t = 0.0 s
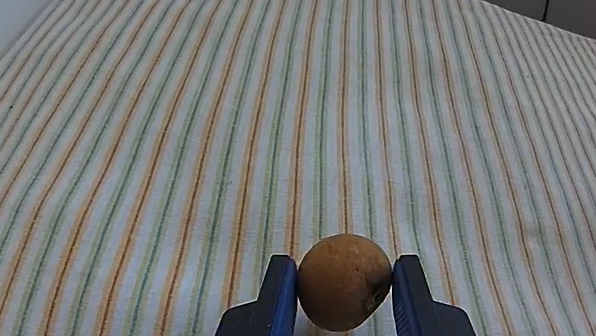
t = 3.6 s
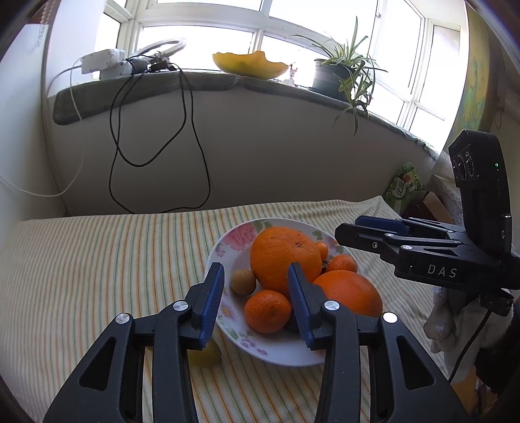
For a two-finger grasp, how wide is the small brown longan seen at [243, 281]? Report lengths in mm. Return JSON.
{"answer_mm": 24}
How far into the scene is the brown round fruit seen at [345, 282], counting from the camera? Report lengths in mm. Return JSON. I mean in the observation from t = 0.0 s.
{"answer_mm": 111}
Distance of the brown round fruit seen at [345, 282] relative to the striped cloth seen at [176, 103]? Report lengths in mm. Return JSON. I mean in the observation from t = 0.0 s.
{"answer_mm": 116}
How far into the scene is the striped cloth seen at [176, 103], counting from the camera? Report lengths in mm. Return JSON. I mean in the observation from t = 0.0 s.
{"answer_mm": 185}
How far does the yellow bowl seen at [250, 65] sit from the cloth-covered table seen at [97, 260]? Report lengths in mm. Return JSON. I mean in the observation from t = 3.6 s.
{"answer_mm": 434}
